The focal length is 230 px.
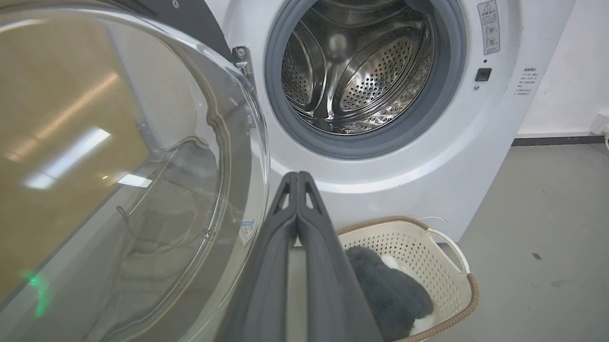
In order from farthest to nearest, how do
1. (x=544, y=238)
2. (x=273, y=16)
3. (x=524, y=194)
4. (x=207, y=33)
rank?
1. (x=524, y=194)
2. (x=544, y=238)
3. (x=273, y=16)
4. (x=207, y=33)

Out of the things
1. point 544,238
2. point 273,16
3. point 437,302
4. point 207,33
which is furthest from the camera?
point 544,238

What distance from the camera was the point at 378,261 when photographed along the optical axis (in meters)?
0.53

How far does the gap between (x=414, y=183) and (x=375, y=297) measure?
25.1 cm

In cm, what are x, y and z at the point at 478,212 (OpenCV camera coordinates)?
(58.2, 16.1, 75.9)

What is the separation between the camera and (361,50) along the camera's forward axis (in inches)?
28.40

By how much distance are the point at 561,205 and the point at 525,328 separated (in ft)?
1.72

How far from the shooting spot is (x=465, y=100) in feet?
1.39

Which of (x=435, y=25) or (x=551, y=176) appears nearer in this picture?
(x=435, y=25)

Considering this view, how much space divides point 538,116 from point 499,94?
856 mm

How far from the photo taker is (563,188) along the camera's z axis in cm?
80.8

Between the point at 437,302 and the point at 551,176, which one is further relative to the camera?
the point at 551,176

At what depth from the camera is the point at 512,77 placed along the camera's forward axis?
37.5cm

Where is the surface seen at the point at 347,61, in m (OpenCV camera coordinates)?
(0.141, -0.330, 0.744)

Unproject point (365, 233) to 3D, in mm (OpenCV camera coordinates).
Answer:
(154, 173, 573)

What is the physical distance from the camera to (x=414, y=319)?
0.41 meters

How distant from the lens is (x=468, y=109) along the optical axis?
0.43 meters

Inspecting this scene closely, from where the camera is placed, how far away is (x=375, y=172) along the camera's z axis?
1.704ft

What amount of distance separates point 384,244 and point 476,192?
24.7 centimetres

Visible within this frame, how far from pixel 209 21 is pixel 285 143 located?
0.26 m

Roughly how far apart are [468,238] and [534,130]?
0.71m

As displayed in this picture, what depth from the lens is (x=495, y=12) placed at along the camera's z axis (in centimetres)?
33.8

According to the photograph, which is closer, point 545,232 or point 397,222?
point 397,222
